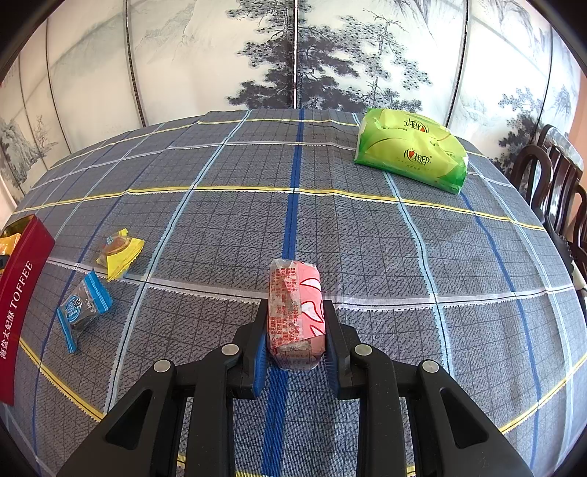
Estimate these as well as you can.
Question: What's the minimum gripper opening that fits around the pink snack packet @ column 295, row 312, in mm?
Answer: Close to 25 mm.

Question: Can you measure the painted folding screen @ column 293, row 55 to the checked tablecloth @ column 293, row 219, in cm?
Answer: The distance is about 49.0 cm.

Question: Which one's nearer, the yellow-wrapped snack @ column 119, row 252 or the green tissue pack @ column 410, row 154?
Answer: The closer one is the yellow-wrapped snack.

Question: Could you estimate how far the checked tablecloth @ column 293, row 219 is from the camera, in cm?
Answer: 17.9 cm.

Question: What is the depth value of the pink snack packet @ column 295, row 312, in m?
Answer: The depth is 0.097 m.

